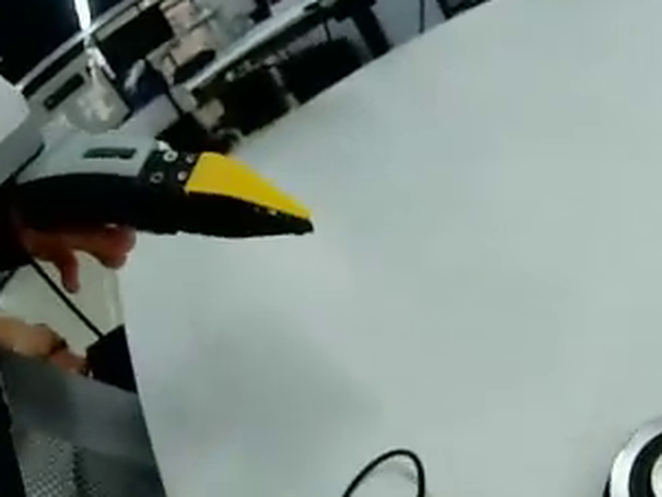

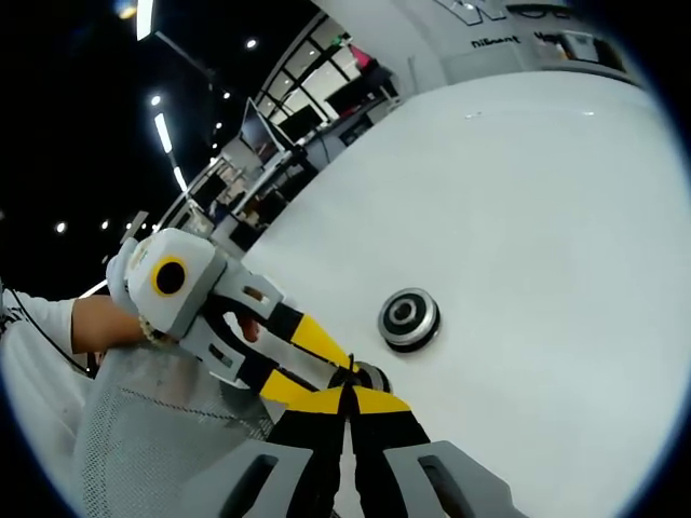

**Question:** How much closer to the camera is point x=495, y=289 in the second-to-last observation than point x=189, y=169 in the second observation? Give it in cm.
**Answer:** 320.8

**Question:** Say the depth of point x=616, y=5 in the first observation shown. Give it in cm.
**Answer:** 42.4

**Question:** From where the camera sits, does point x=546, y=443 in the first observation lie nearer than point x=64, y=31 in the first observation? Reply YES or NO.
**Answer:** YES

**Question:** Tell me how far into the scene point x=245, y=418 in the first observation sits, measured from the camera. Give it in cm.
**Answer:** 20.3

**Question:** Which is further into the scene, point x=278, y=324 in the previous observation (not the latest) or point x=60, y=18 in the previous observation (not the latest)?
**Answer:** point x=60, y=18 in the previous observation (not the latest)

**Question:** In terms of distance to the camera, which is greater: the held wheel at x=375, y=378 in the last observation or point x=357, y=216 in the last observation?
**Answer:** point x=357, y=216 in the last observation

